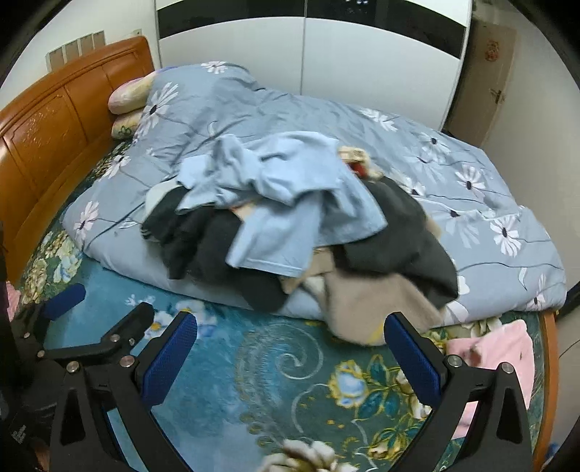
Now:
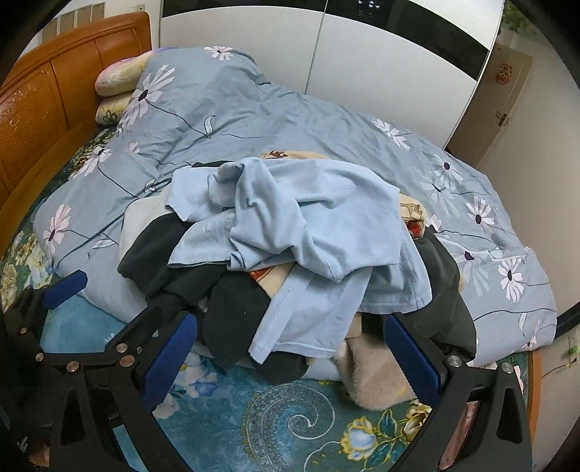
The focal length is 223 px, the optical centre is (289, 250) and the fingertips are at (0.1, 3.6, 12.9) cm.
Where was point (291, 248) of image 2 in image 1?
[252, 181]
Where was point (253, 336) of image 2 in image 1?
[228, 248]
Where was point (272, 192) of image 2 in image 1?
[240, 151]
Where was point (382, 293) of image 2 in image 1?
[340, 223]
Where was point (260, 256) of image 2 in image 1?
[236, 194]
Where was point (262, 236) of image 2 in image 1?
[236, 180]
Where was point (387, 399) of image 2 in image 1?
[366, 330]
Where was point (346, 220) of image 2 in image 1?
[295, 164]
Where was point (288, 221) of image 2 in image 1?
[249, 166]
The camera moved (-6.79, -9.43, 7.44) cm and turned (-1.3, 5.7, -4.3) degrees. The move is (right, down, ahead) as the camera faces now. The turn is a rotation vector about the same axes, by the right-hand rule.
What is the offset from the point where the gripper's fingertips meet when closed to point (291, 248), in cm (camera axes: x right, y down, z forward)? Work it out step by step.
In image 1: (252, 181)
Lens distortion: small
With the camera's turn undone = (252, 181) rotated by (1.3, -5.7, 4.3) degrees = (234, 170)
Disparity in y = 170 - 248 = -78 px
Pixels from centre = 170 - 250 = -80 px
Depth = (focal length * move down - pixels from centre * move ahead) / disparity = (223 * (-9.43) - (-80) * 7.44) / (-78) = (-2102.89 - (-595.2)) / (-78) = -1507.69 / (-78) = 19.3 cm
Right of the camera = (x - centre x) * depth / focal length = (291 - 289) * 19.3 / 223 = 0.2 cm
Down from the camera = (y - centre y) * depth / focal length = (248 - 250) * 19.3 / 223 = -0.2 cm
Offset = (right, down, depth) - fingertips = (0.2, -0.2, 19.3) - (0.1, 3.6, 12.9) = (0.1, -3.8, 6.4) cm
Is that point where the fingertips would close? no
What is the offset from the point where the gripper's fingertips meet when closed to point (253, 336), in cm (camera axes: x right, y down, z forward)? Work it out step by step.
In image 1: (228, 248)
Lens distortion: small
With the camera's turn undone = (228, 248) rotated by (1.3, -5.7, 4.3) degrees = (204, 237)
Disparity in y = 237 - 336 = -99 px
Pixels from centre = 237 - 250 = -13 px
Depth = (focal length * move down - pixels from centre * move ahead) / disparity = (223 * (-9.43) - (-13) * 7.44) / (-99) = (-2102.89 - (-96.72)) / (-99) = -2006.17 / (-99) = 20.3 cm
Right of the camera ~ -3.4 cm
Down from the camera ~ 8.3 cm
Offset = (right, down, depth) - fingertips = (-3.4, 8.3, 20.3) - (0.1, 3.6, 12.9) = (-3.5, 4.7, 7.4) cm
Is that point where the fingertips would close? no
